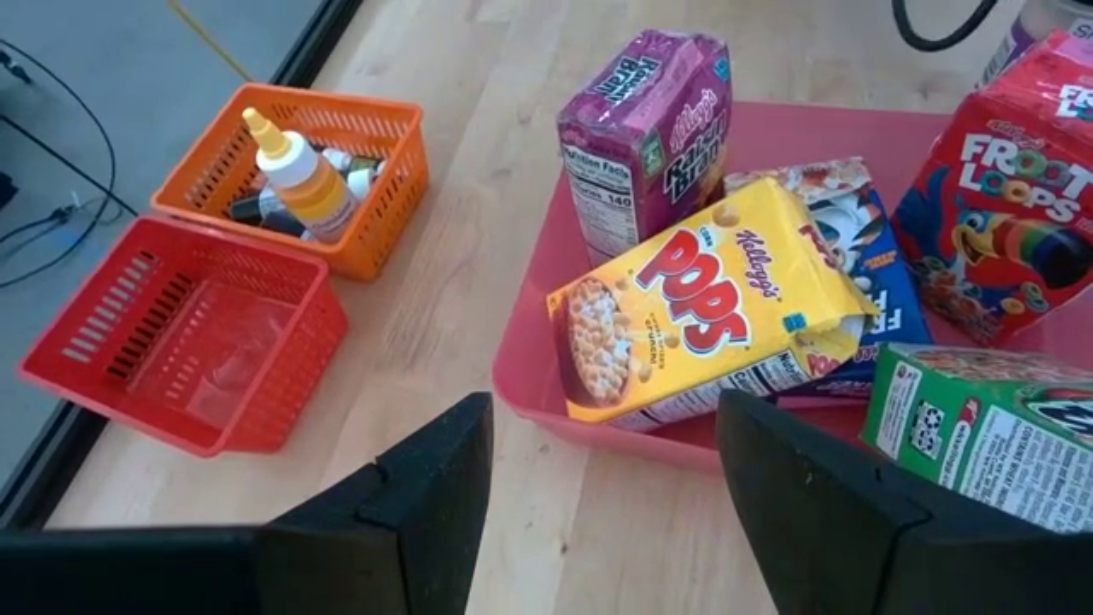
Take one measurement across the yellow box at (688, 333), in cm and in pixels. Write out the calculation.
True span ≈ 12.6 cm
Edges: (566, 402), (831, 253)
Apparent span = √((831 − 566)² + (402 − 253)²) = 304 px
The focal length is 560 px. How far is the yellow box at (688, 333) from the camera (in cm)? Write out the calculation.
Distance = focal length × true span / apparent span = 560 × 12.6 / 304 = 23.2 cm
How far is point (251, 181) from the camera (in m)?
0.40
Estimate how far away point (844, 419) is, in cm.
26.2
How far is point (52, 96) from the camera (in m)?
2.05
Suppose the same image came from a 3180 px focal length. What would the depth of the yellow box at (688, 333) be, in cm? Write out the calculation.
Distance = focal length × true span / apparent span = 3180 × 12.6 / 304 = 131.8 cm
